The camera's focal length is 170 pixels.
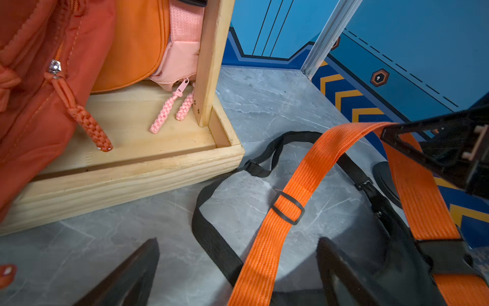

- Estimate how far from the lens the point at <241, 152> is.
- 241mm
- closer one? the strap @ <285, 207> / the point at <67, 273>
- the point at <67, 273>
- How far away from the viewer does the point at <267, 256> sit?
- 216mm
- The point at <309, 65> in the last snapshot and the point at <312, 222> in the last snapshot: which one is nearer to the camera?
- the point at <312, 222> in the last snapshot
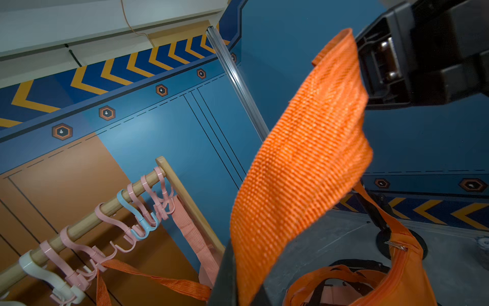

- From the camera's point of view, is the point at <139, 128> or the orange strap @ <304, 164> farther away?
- the point at <139, 128>
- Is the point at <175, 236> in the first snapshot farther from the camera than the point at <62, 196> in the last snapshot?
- nope
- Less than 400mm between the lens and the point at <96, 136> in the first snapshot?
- yep
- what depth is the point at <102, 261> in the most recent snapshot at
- 355mm
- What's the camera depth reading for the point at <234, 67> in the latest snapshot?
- 813mm
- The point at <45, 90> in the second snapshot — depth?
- 479mm
